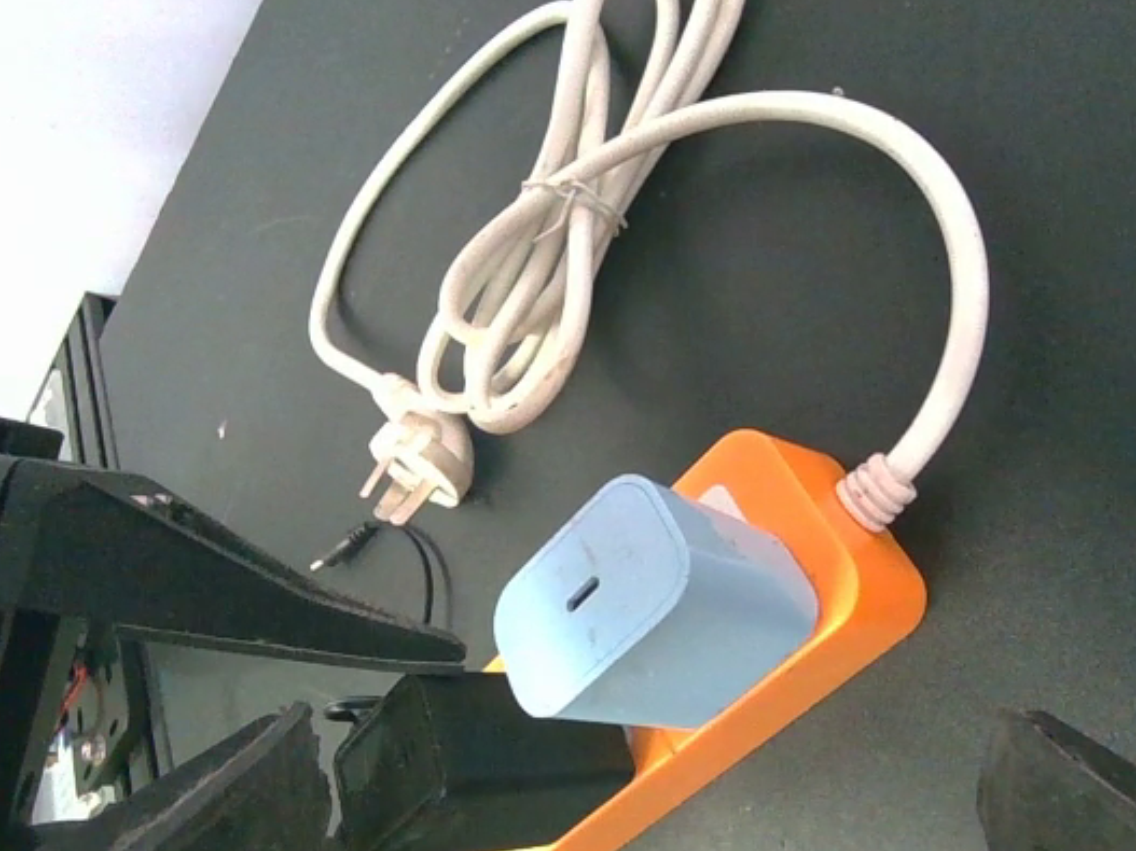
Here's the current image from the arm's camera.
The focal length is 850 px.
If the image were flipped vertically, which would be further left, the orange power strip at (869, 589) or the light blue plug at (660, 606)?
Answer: The light blue plug.
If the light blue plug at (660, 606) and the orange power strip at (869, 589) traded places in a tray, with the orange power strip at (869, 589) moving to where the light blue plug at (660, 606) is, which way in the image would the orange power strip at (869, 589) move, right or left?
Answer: Left.
